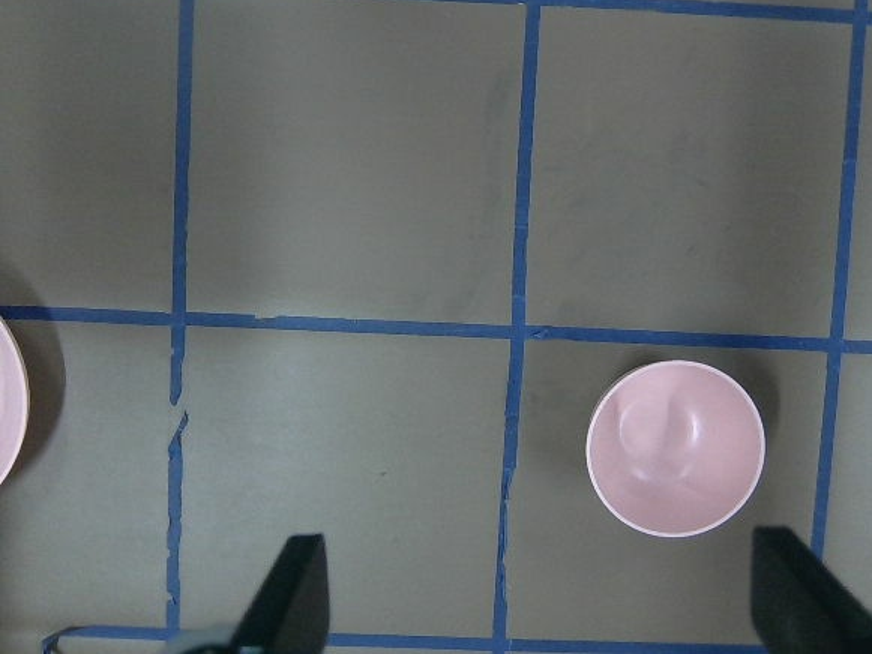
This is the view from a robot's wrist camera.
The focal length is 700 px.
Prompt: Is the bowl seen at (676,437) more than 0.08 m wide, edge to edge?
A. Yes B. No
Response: A. Yes

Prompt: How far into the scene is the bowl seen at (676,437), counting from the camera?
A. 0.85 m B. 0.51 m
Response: B. 0.51 m

